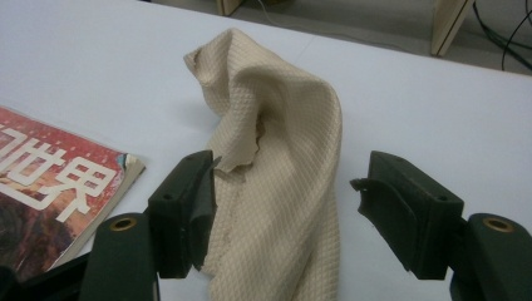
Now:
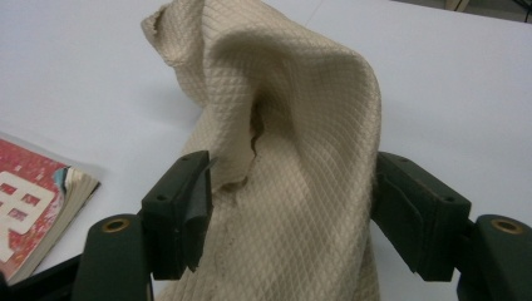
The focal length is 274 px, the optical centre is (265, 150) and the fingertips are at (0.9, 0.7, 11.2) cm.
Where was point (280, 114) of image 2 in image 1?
[276, 122]
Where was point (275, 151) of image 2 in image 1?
[272, 146]
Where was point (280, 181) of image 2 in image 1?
[275, 165]
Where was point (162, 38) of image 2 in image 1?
[198, 68]
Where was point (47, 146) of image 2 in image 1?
[105, 141]
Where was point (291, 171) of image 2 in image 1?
[283, 159]
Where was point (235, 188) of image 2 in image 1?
[243, 171]
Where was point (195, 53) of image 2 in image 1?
[219, 78]
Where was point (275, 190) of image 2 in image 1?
[272, 171]
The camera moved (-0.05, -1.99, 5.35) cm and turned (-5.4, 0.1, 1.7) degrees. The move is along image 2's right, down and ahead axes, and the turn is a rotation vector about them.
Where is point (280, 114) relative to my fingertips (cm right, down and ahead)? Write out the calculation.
In image 1: (276, 122)
Lens distortion: small
With the camera's turn undone = (276, 122) rotated by (5.4, -0.1, -1.7) degrees = (274, 95)
Disparity in y = 95 - 114 = -19 px
Pixels from centre = 95 - 150 = -55 px
Depth = (focal length · move down - pixels from centre · move ahead) / disparity = (274 · (-1.99) - (-55) · 5.35) / (-19) = (-545.26 - (-294.25)) / (-19) = -251.01 / (-19) = 13.2 cm
Right of the camera = (x - centre x) · depth / focal length = (280 - 265) · 13.2 / 274 = 0.7 cm
Down from the camera = (y - centre y) · depth / focal length = (114 - 150) · 13.2 / 274 = -1.7 cm
From the fingertips = (right, down, depth) - fingertips = (0.7, -1.7, 13.2) - (0.9, 0.7, 11.2) = (-0.2, -2.4, 2.0) cm
Between the fingers? no
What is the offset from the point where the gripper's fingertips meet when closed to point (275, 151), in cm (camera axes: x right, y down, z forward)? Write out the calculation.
In image 1: (272, 146)
Lens distortion: small
With the camera's turn undone = (272, 146) rotated by (5.4, -0.1, -1.7) degrees = (271, 120)
Disparity in y = 120 - 151 = -31 px
Pixels from centre = 120 - 150 = -30 px
Depth = (focal length · move down - pixels from centre · move ahead) / disparity = (274 · (-1.99) - (-30) · 5.35) / (-31) = (-545.26 - (-160.5)) / (-31) = -384.76 / (-31) = 12.4 cm
Right of the camera = (x - centre x) · depth / focal length = (275 - 265) · 12.4 / 274 = 0.5 cm
Down from the camera = (y - centre y) · depth / focal length = (151 - 150) · 12.4 / 274 = 0.0 cm
From the fingertips = (right, down, depth) - fingertips = (0.5, 0.0, 12.4) - (0.9, 0.7, 11.2) = (-0.4, -0.7, 1.2) cm
Between the fingers? maybe
